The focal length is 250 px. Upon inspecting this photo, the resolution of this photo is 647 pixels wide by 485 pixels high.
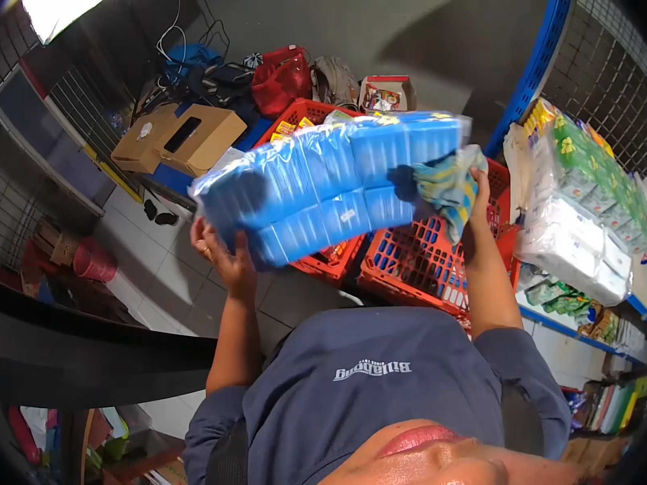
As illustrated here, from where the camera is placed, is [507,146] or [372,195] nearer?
[372,195]

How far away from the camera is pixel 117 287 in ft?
4.14

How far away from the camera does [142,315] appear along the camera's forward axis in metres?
1.26

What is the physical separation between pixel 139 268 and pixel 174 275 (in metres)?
0.32

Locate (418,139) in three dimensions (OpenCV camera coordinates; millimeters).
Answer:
(135, -144, 311)

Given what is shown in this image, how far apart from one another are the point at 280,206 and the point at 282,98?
55.9 cm

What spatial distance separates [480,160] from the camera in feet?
1.06

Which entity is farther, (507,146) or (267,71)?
(267,71)

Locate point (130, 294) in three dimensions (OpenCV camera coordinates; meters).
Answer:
(-1.289, 0.365, 1.272)

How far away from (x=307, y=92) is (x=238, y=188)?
574mm

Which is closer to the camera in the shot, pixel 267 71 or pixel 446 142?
pixel 446 142

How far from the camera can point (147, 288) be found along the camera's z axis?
130.6 centimetres

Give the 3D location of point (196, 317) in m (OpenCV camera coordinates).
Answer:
(-0.746, 0.450, 1.285)

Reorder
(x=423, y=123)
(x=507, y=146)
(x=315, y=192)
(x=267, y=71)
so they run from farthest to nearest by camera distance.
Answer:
(x=267, y=71) → (x=507, y=146) → (x=315, y=192) → (x=423, y=123)

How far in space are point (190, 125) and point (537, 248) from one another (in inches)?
41.08

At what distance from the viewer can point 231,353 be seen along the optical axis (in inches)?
13.57

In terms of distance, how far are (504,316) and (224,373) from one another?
0.45 meters

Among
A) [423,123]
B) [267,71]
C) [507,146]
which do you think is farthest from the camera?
[267,71]

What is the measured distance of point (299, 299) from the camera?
1.26 metres

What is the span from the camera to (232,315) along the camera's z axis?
1.165ft

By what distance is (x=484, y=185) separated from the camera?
1.049ft

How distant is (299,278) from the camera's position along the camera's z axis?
1255 millimetres

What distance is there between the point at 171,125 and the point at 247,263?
77.0cm
